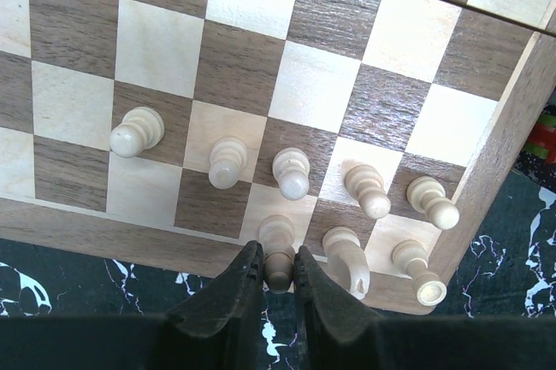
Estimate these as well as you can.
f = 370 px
How big is the gap between the gripper tips and the board @ (311, 76) in millimeters? Number only. 71
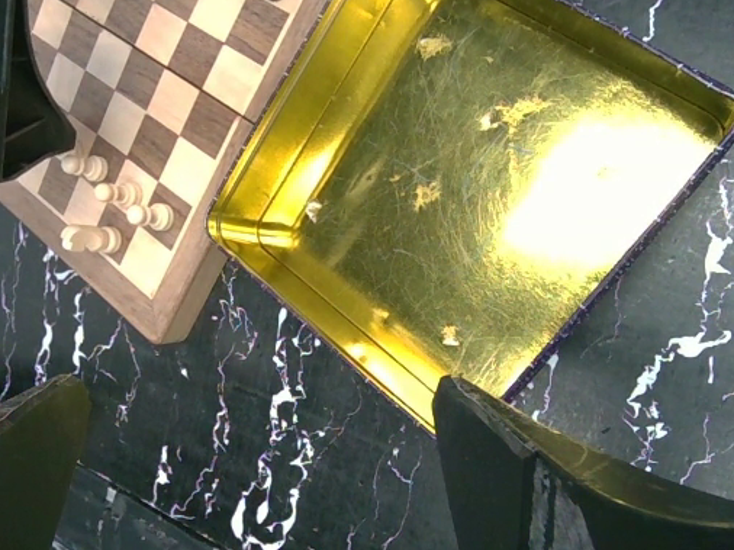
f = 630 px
How big is the gap between the gripper tips and the board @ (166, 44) in millimeters? Number only. 288
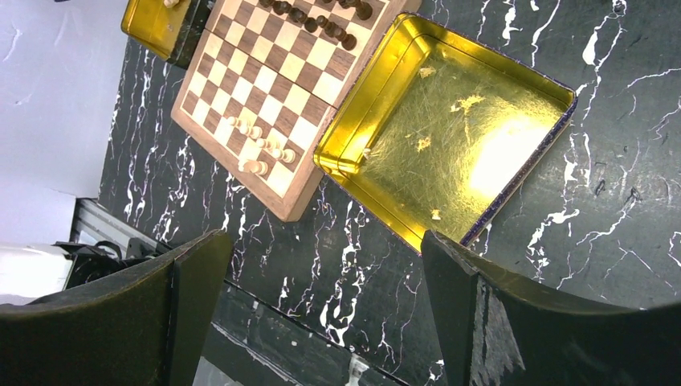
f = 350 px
How big is the gap between the gripper tips and the gold tray @ (452, 117) in millimeters? Number only. 237
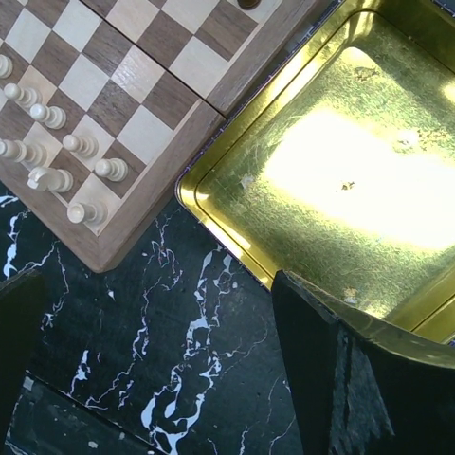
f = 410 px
How big is the gap between the gripper tips and the pale pawn @ (49, 116) in millimeters? Number only. 193
